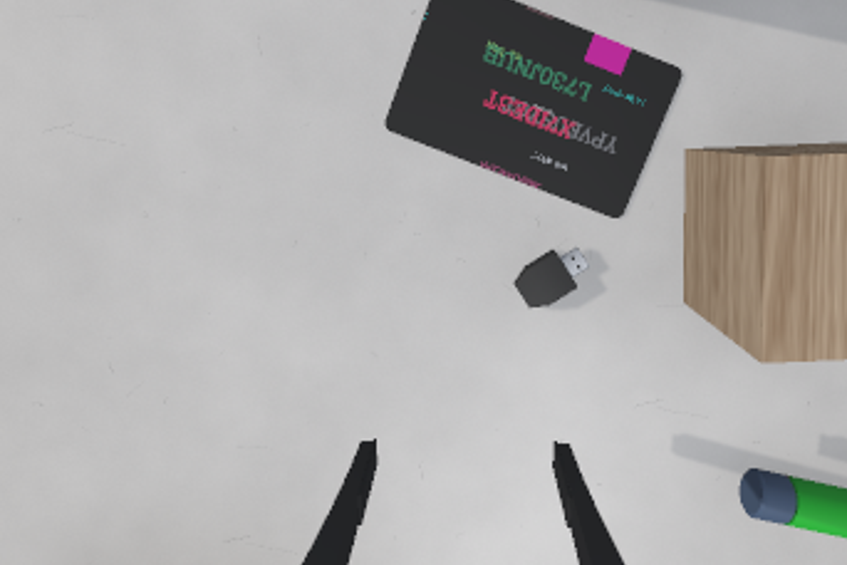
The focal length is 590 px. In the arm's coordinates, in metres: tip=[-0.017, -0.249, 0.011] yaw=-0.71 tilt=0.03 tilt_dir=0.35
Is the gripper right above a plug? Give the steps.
Plug: pixel (551, 278)
Going straight down, the gripper lands at: (463, 368)
Offset right in the picture: about 0.029 m
Offset up in the picture: about 0.034 m
Picture right, in the arm's axes = (cos(yaw), sin(yaw)) = (cos(-0.71), sin(-0.71)) = (0.758, -0.652)
Picture up, in the arm's axes = (-sin(yaw), cos(yaw)) = (0.652, 0.758)
Move = offset right * picture right + offset up * picture up = 0.029 * (0.758, -0.652) + 0.034 * (0.652, 0.758) = (0.044, 0.007) m
Goal = tip + move = (-0.017, -0.249) + (0.044, 0.007) = (0.027, -0.242) m
Length of the move = sqrt(0.044^2 + 0.007^2) = 0.045 m
Lined up (within 0.02 m)? 0.045 >= 0.02, so no
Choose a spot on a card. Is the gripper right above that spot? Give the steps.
Card: pixel (531, 97)
Going straight down, the gripper lands at: (463, 368)
Offset right in the picture: about 0.021 m
Offset up in the picture: about 0.093 m
Picture right, in the arm's axes = (cos(yaw), sin(yaw)) = (cos(-0.71), sin(-0.71)) = (0.758, -0.652)
Picture up, in the arm's axes = (-sin(yaw), cos(yaw)) = (0.652, 0.758)
Move = offset right * picture right + offset up * picture up = 0.021 * (0.758, -0.652) + 0.093 * (0.652, 0.758) = (0.077, 0.057) m
Goal = tip + move = (-0.017, -0.249) + (0.077, 0.057) = (0.060, -0.192) m
Length of the move = sqrt(0.077^2 + 0.057^2) = 0.096 m
Lined up (within 0.02 m)? 0.096 >= 0.02, so no
